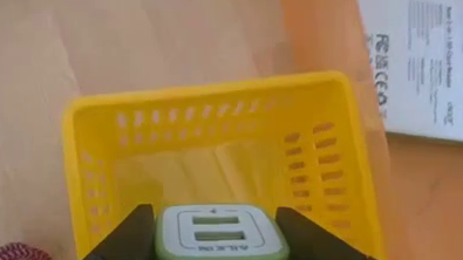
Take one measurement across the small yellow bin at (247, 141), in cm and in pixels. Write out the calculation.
Actual size ~ 11.5 cm
Opposite edges: (69, 195), (369, 164)
Size in the image = sqrt((369 - 69)**2 + (195 - 164)**2) = 302 px
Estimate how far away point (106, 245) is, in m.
0.08
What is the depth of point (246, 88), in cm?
14.5
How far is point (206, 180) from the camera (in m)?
0.19
